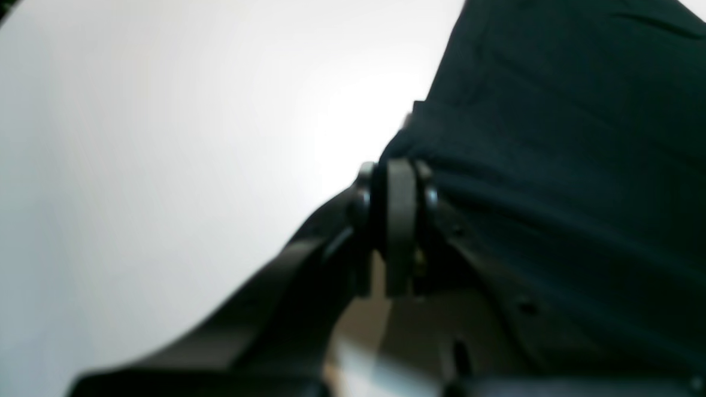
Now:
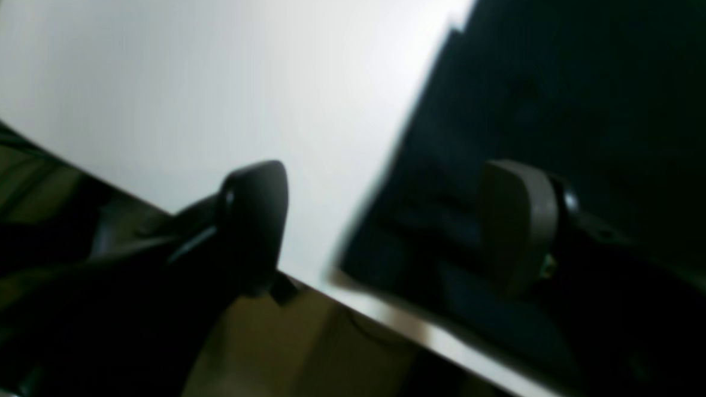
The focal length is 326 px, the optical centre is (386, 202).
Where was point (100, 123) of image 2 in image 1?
out of view
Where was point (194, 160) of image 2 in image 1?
out of view
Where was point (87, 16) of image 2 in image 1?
out of view
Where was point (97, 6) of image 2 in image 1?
out of view
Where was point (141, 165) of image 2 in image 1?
out of view
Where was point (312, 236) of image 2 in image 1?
out of view
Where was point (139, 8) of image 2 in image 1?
out of view
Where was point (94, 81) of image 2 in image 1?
out of view
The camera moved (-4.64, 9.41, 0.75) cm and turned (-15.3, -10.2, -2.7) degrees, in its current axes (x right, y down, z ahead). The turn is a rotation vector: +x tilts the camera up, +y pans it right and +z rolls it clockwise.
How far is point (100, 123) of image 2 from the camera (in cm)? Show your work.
Match in image 1: out of view, so can't triangulate
Depth by eye ~ 16.3 cm
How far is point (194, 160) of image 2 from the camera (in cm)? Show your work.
Match in image 1: out of view, so can't triangulate
Depth by eye ~ 16.4 cm
